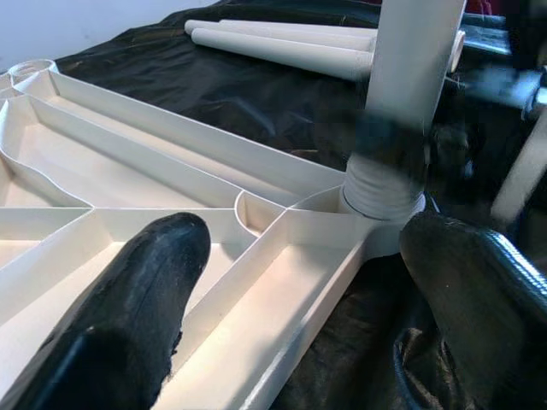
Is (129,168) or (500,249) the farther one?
(129,168)

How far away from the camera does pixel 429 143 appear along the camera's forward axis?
0.175 meters

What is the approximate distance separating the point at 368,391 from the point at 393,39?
168 mm

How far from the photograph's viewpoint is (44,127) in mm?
360

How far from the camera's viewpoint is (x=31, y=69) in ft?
1.442

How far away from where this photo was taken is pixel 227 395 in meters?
0.157

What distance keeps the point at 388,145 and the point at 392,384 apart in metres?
0.120

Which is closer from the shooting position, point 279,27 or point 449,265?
point 449,265

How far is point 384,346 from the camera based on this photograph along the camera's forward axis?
18.6 centimetres

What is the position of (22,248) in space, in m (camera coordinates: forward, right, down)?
(0.235, -0.174, 0.030)

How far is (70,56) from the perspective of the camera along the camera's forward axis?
0.587 metres

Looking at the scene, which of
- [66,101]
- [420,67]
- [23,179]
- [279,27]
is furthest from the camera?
[279,27]

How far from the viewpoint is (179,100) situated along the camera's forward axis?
427mm

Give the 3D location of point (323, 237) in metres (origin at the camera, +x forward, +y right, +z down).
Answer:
(0.219, 0.029, 0.021)

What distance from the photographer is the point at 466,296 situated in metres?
0.074

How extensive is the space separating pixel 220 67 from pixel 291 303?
40.2 cm

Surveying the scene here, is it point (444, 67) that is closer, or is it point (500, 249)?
point (500, 249)

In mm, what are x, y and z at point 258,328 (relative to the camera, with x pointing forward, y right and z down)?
(180, -10, 65)

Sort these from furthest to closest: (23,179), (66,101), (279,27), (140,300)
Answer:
1. (279,27)
2. (66,101)
3. (23,179)
4. (140,300)

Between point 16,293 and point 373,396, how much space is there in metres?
0.208

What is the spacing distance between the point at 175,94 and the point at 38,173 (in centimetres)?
22.6

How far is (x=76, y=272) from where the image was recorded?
22.3cm

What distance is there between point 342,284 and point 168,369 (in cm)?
14.0
